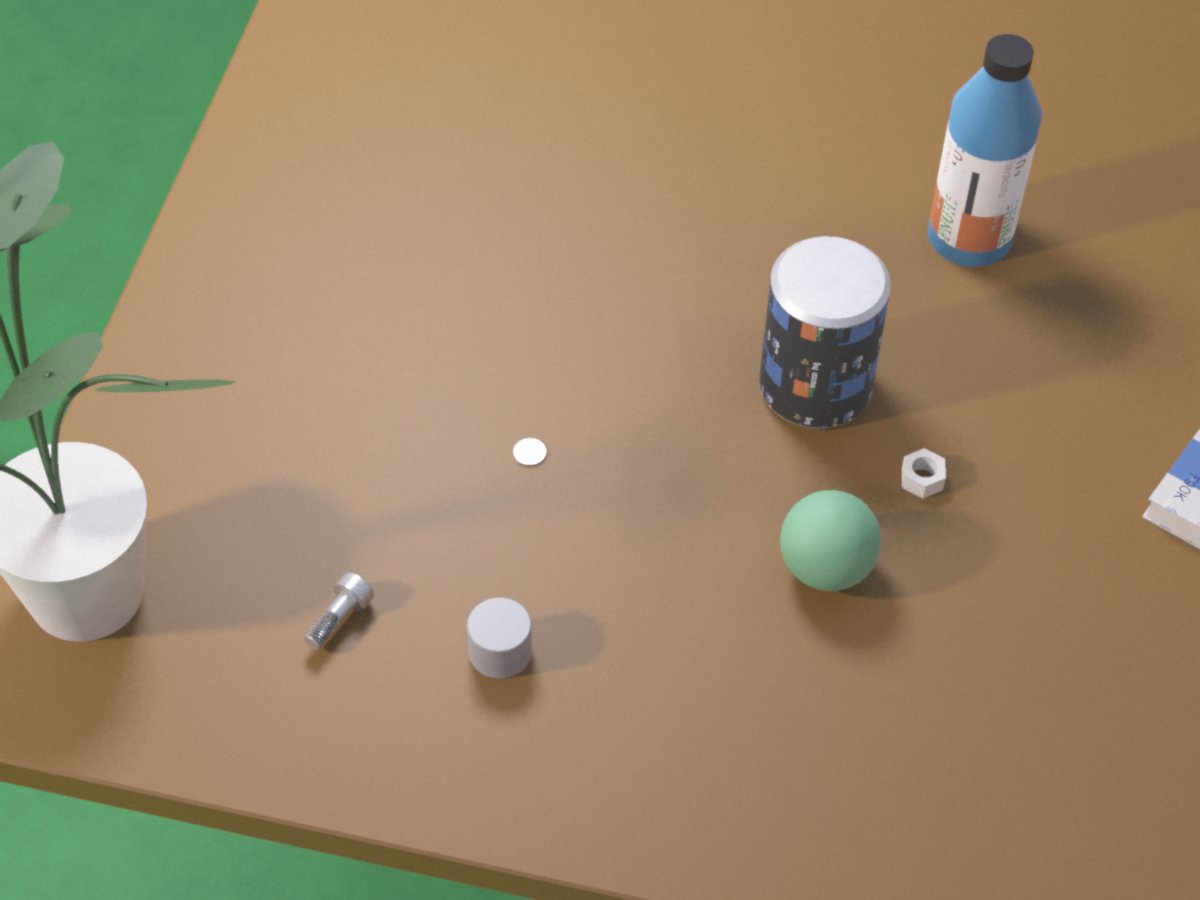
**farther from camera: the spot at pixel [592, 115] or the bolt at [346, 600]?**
spot at pixel [592, 115]

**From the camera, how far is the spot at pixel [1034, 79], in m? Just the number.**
1.66

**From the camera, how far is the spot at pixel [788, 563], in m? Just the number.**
1.38

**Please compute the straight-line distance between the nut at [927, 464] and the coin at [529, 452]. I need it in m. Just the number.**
0.25

